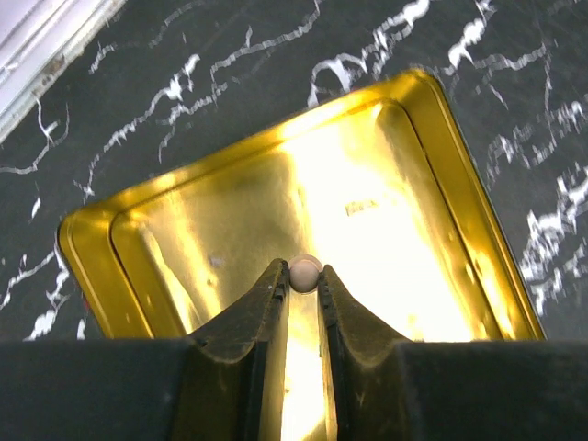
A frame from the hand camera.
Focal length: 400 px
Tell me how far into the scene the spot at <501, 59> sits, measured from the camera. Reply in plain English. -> Roughly 21.4 centimeters from the viewpoint.
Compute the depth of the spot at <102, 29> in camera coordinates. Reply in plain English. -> 21.1 centimeters, roughly.
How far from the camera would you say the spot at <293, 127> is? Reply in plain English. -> It's 20.8 centimeters away.
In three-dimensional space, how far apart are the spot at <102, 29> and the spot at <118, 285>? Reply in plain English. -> It comes to 13.4 centimeters.
